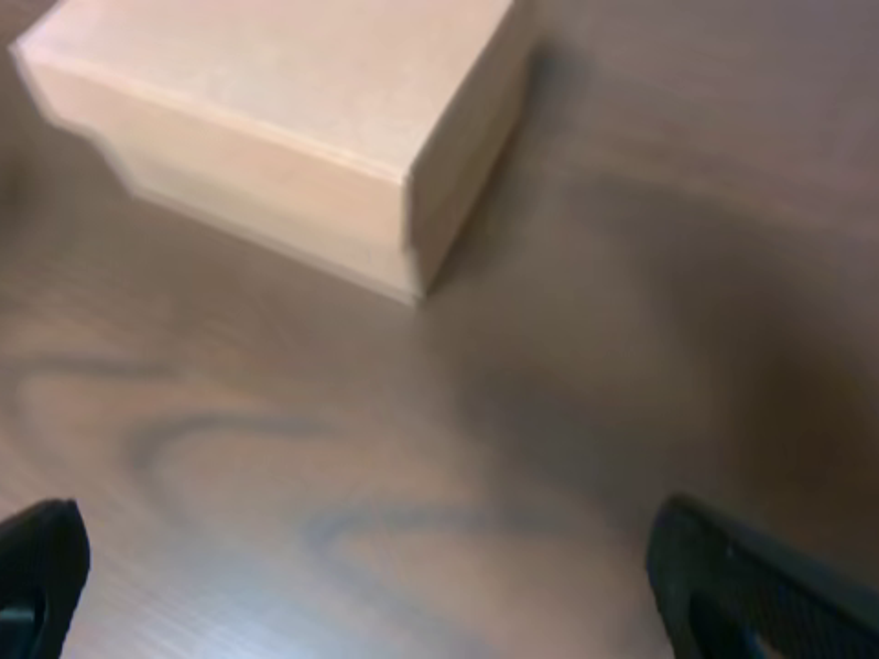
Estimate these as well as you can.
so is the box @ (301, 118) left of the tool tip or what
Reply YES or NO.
YES
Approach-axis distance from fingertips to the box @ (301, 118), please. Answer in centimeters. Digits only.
16.1
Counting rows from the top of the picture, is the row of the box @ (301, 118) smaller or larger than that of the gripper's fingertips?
smaller
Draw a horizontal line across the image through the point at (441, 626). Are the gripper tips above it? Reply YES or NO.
YES
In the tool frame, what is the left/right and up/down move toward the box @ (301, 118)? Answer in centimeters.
left 2.4 and up 5.0
